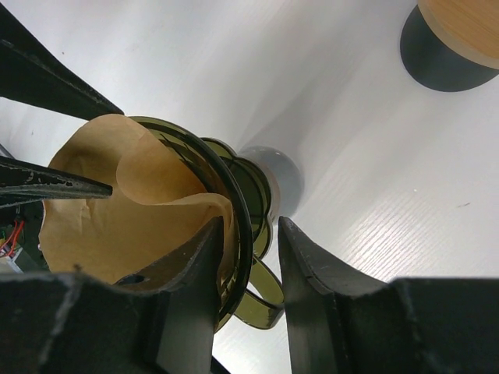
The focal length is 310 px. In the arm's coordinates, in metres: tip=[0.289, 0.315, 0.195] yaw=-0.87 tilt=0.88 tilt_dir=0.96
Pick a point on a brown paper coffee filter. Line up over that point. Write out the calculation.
Brown paper coffee filter: at (113, 237)
Spot straight below the gripper: (246, 220)
Offset right in the picture: about -0.065 m
Offset up in the picture: about -0.009 m
Picture right, in the arm's axes = (cos(yaw), sin(yaw)) = (cos(-0.87), sin(-0.87)) = (0.645, -0.764)
Picture up, in the arm's axes = (-sin(yaw), cos(yaw)) = (0.764, 0.645)
Move = offset right * picture right + offset up * picture up = -0.065 * (0.645, -0.764) + (-0.009) * (0.764, 0.645) = (-0.049, 0.044) m
Target = tip + move = (0.289, 0.315) + (-0.049, 0.044) = (0.240, 0.359) m
Distance to move = sqrt((-0.049)^2 + 0.044^2) = 0.066 m
Lined up before moving (within 0.02 m)? 0.066 >= 0.02, so no
